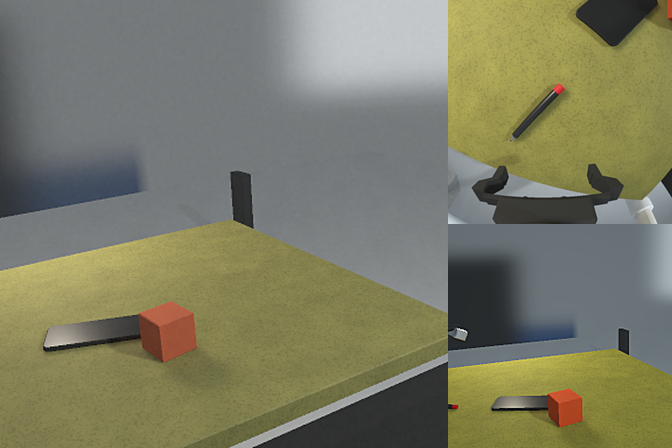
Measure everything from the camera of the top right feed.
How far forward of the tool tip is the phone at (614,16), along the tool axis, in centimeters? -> 5.4 cm along the approach axis.
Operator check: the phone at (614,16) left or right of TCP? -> That's right.
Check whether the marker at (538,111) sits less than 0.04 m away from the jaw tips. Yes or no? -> No.
